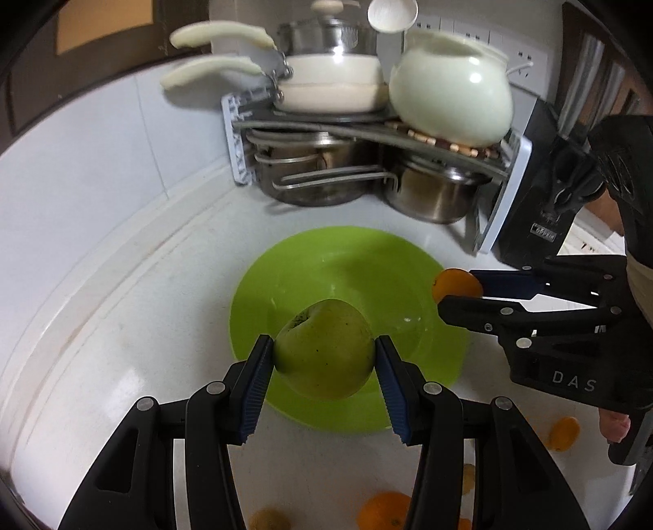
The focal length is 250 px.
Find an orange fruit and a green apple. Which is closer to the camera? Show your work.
Orange fruit: at (456, 282), depth ≈ 14.3 cm
Green apple: at (325, 348), depth ≈ 9.7 cm
Depths: 9.7 < 14.3
Closer to the camera: green apple
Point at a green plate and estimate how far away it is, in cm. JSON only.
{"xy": [370, 269], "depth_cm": 26.9}
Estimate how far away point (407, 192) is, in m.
0.322
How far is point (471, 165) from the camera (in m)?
0.215
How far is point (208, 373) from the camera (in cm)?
19.4
